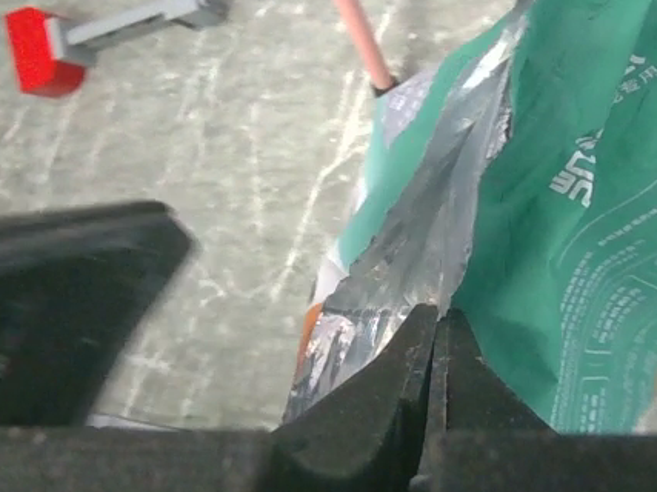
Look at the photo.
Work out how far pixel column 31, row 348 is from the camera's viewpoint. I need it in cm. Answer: ~13.6cm
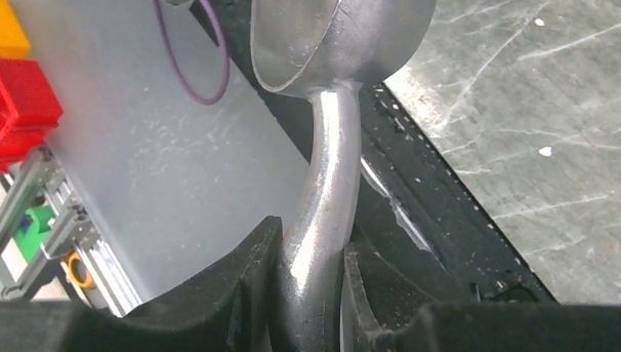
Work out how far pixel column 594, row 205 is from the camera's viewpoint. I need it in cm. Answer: ~35.5cm
